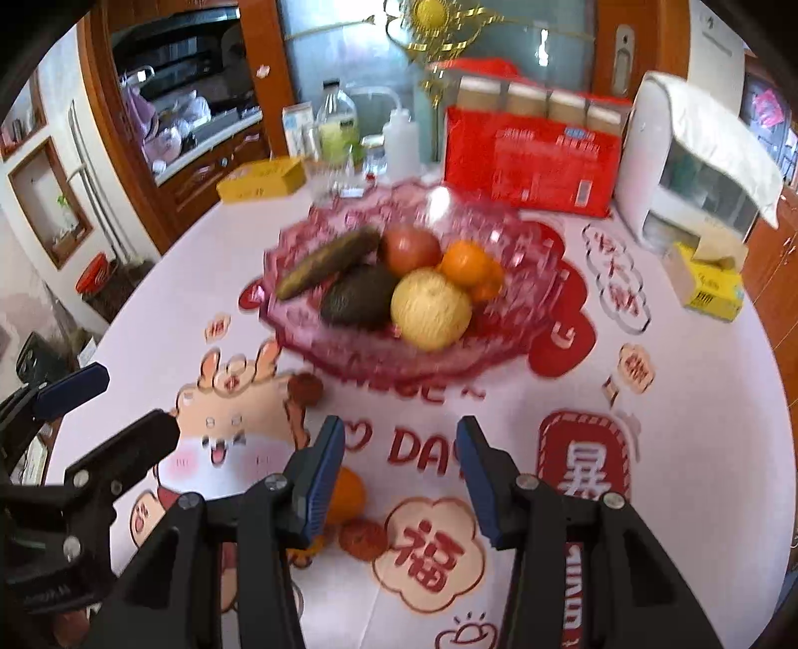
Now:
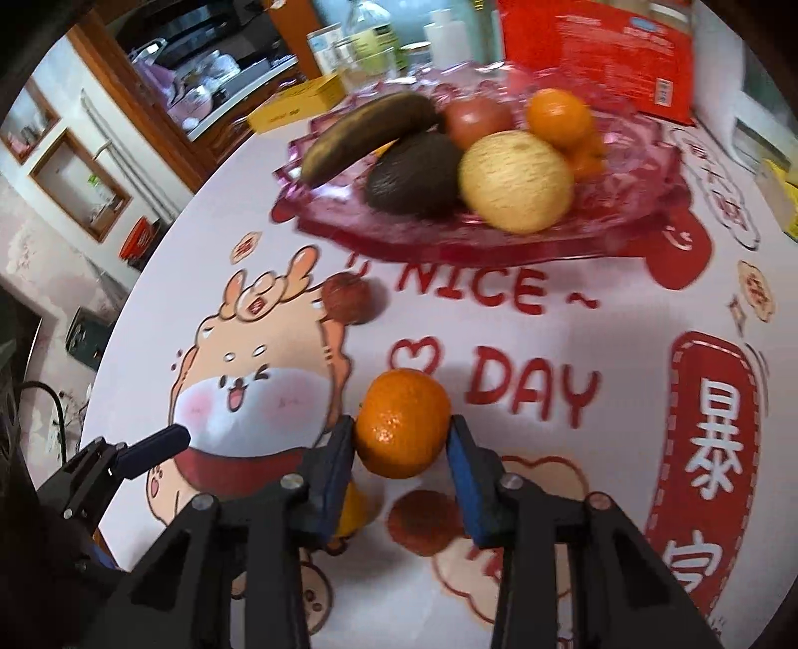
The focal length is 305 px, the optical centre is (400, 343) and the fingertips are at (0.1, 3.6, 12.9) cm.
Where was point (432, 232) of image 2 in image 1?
[368, 342]
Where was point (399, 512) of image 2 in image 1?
[347, 533]
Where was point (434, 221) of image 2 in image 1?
[370, 330]
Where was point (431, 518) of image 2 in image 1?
[367, 535]
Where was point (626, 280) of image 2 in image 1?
[509, 375]
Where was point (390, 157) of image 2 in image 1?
[342, 282]
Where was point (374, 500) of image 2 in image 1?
[330, 527]
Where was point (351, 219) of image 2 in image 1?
[310, 330]
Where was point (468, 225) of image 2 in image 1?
[394, 338]
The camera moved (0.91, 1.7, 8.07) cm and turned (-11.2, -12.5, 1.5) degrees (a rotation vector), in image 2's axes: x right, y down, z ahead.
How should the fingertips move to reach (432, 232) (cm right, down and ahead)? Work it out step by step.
Same point in image 1: (368, 342)
Lens distortion: too large to triangulate
Depth ≈ 17.5 cm
Right of the camera ≈ 1.9 cm
Down from the camera ≈ -6.7 cm
From the fingertips = (right, down, depth) − fingertips = (1.9, -6.7, 17.5) − (0.1, 3.6, 12.9) = (1.8, -10.3, 4.6) cm
Between the fingers? no
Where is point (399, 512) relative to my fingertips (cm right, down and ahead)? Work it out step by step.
Same point in image 1: (347, 533)
Lens distortion: too large to triangulate
Depth ≈ 11.5 cm
Right of the camera ≈ 0.0 cm
Down from the camera ≈ 7.2 cm
From the fingertips = (right, down, depth) − fingertips = (0.0, 7.2, 11.5) − (0.1, 3.6, 12.9) = (-0.1, 3.6, -1.4) cm
Between the fingers? no
